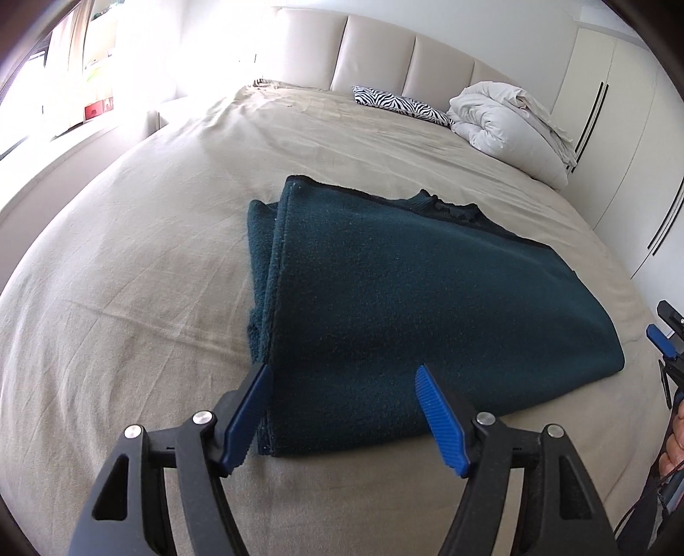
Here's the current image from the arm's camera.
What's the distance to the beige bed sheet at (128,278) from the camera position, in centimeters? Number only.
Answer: 13.9
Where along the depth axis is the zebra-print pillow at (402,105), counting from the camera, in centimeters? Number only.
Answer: 107.2
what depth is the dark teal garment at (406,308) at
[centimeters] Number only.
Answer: 16.7
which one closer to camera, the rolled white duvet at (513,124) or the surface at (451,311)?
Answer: surface at (451,311)
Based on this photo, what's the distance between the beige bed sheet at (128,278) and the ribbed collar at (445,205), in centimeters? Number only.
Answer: 34.8
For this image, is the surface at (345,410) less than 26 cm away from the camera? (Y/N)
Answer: Y
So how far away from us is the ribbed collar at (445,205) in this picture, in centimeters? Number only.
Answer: 30.7
